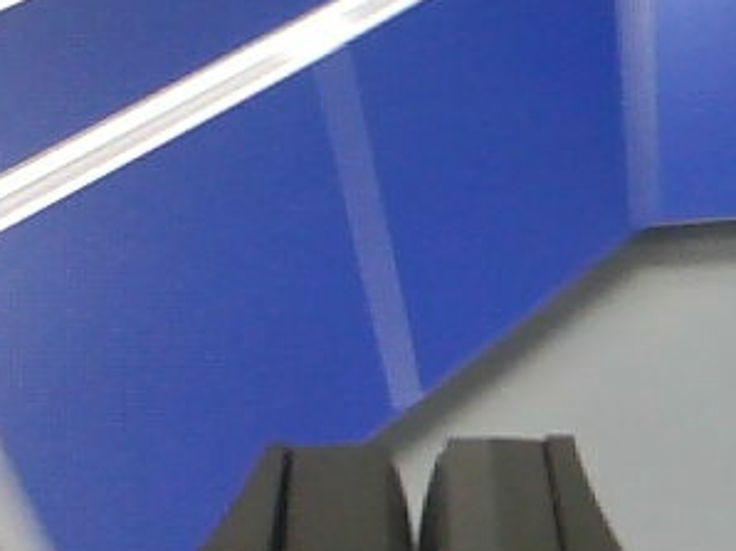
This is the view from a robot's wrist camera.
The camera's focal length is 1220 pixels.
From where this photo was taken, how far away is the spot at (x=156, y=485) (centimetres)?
approximately 105.1 cm
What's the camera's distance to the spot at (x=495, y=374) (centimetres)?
approximately 134.6 cm
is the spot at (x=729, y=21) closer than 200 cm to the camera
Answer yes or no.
yes
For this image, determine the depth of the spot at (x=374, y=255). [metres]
approximately 1.118 m
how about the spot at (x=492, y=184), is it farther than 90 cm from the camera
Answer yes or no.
yes
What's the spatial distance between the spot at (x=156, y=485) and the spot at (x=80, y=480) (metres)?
approximately 0.079 m
